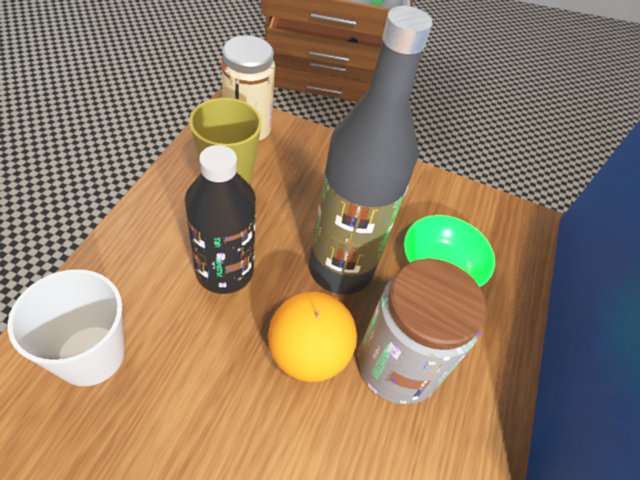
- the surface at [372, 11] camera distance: 157.4 cm.
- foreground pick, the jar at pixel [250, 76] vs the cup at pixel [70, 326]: The cup.
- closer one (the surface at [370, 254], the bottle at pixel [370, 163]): The bottle at pixel [370, 163].
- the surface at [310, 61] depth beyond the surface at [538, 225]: 134.9 cm.
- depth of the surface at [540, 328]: 56.1 cm.
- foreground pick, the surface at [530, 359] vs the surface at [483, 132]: The surface at [530, 359].
